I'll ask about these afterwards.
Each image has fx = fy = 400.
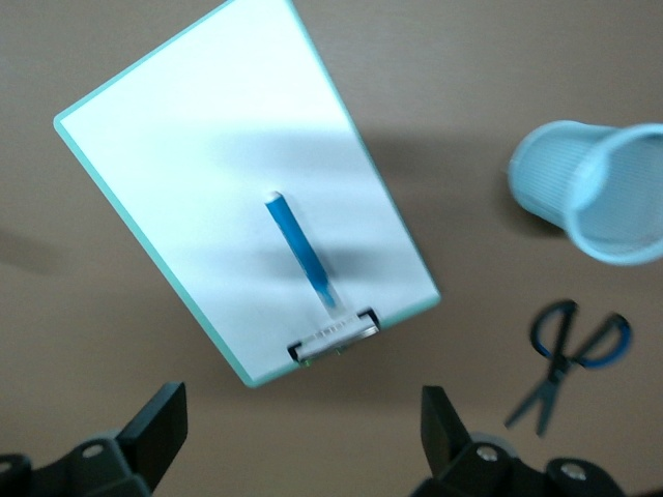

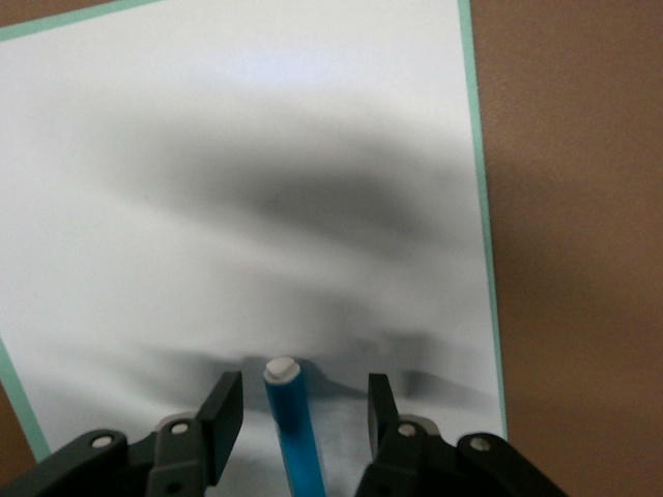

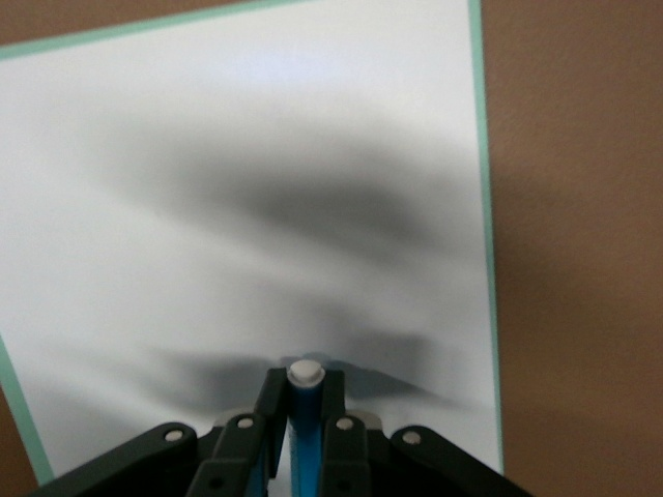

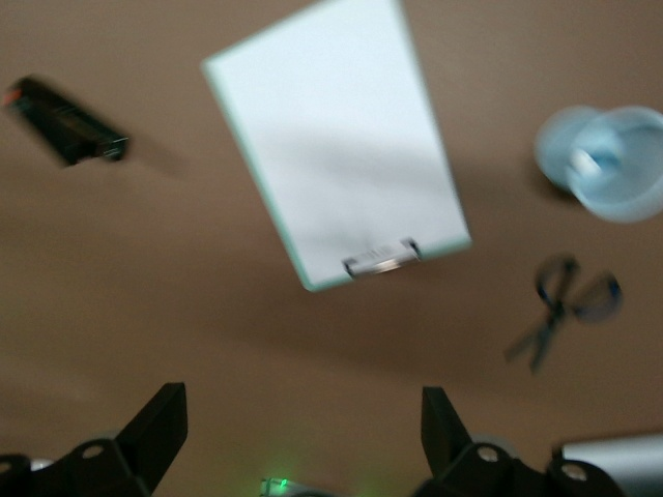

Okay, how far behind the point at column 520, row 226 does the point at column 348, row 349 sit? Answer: around 92 millimeters
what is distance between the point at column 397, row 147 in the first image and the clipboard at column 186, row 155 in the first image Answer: around 180 millimeters
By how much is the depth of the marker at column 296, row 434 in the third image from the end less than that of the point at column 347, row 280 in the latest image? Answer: 363 millimeters
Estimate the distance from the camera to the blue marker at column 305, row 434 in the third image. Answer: around 151 millimeters
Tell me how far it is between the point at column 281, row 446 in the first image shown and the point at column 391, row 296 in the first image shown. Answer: around 222 millimeters
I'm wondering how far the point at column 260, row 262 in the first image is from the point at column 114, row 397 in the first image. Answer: around 233 millimeters
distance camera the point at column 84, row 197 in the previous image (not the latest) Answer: around 159 millimeters
